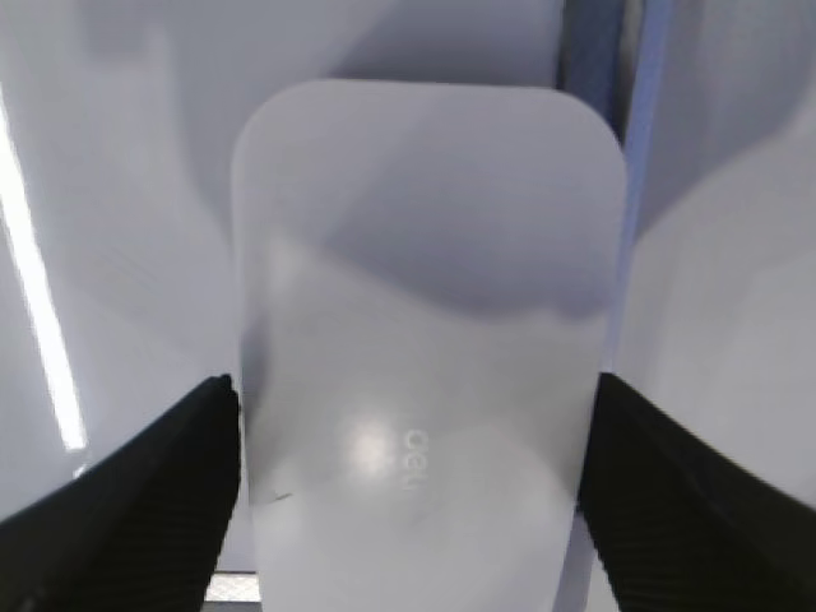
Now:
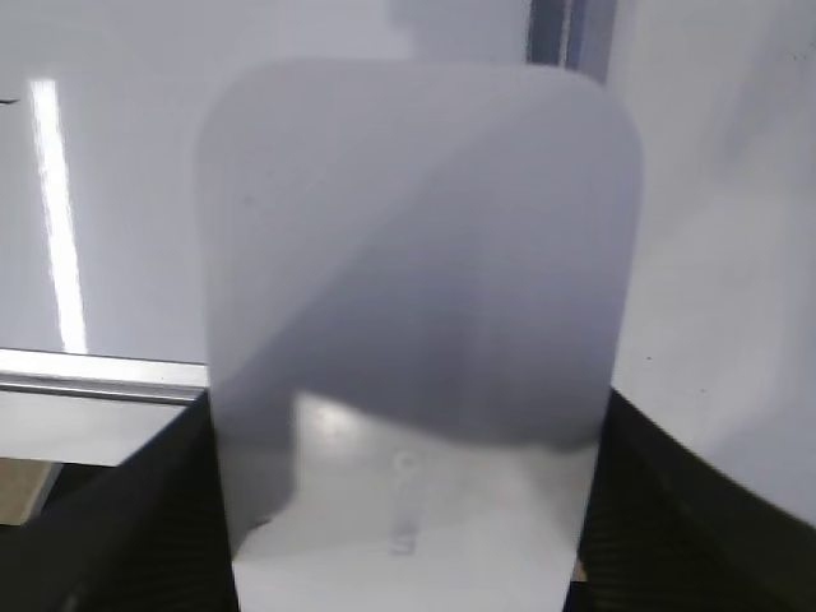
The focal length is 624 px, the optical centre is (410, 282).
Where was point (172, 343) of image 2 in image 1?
hidden
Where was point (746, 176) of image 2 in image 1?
out of view
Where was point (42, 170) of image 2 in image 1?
out of view
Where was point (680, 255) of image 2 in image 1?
[791, 370]
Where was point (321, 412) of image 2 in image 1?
moved
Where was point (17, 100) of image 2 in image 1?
out of view
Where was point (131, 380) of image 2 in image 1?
out of view
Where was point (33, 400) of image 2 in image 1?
out of view
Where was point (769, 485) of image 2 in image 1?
out of view
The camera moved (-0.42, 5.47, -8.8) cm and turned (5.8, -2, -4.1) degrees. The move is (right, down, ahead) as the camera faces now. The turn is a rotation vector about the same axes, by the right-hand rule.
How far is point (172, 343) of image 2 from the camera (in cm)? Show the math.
Same point in image 1: hidden, so can't triangulate
Estimated depth ≈ 25.9 cm
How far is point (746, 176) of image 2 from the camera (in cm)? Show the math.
Same point in image 1: out of view, so can't triangulate
Estimated depth ≈ 22.7 cm
